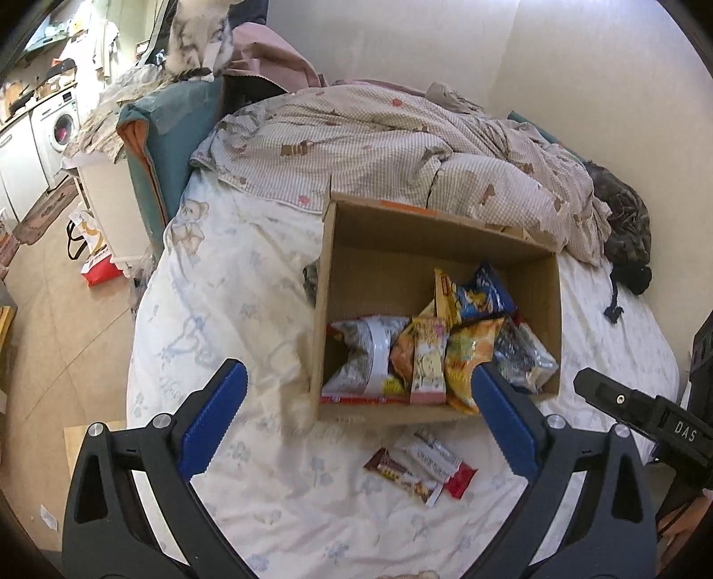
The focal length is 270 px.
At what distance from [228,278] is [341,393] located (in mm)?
222

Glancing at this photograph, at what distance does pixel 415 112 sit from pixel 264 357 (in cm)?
60.9

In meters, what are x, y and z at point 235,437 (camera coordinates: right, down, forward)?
(-0.123, 0.152, 0.224)

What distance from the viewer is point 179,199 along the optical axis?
16.97 inches

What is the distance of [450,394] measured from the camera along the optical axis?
25.5 cm

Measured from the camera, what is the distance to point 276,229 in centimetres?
43.8

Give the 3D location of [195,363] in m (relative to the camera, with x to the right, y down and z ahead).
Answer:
(-0.184, 0.088, 0.263)

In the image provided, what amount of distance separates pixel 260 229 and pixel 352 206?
25.5 cm

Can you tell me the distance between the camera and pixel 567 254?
1.888 feet

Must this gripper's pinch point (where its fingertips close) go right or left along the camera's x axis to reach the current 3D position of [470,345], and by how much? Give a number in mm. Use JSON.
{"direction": "right", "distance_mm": 113}

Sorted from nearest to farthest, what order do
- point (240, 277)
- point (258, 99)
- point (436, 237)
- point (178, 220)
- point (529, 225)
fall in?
point (436, 237) → point (240, 277) → point (178, 220) → point (529, 225) → point (258, 99)

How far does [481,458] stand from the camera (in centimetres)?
25.5

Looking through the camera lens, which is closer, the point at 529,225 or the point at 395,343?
the point at 395,343

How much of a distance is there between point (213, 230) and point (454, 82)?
1.67m

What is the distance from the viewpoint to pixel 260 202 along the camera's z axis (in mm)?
470

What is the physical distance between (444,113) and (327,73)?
0.99 m

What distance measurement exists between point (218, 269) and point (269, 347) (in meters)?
0.15

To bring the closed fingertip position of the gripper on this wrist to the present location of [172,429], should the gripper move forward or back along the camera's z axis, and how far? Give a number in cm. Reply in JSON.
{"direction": "back", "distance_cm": 7.2}

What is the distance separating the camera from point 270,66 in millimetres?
667

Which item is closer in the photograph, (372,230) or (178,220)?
(372,230)

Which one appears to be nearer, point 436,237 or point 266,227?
point 436,237

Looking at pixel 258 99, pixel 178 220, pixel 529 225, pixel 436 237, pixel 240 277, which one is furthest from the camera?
pixel 258 99

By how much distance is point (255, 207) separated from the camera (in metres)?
0.46

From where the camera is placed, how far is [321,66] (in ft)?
3.73

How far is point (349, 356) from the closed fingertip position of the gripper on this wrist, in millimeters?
144

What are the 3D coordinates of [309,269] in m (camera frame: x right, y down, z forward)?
(-0.064, -0.021, 0.355)

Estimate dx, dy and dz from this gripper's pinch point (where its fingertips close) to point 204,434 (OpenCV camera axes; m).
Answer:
(-0.047, 0.012, -0.064)
